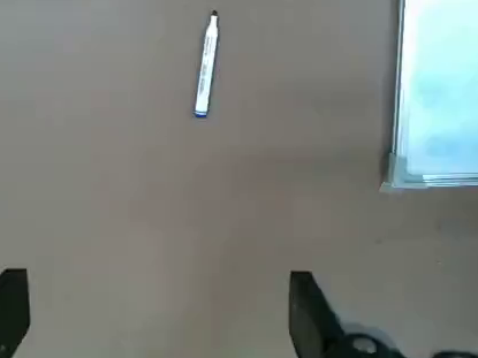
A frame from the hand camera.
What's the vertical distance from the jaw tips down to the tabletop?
0.447 m
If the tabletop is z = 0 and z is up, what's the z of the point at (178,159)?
0.000 m
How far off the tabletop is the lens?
0.590 m
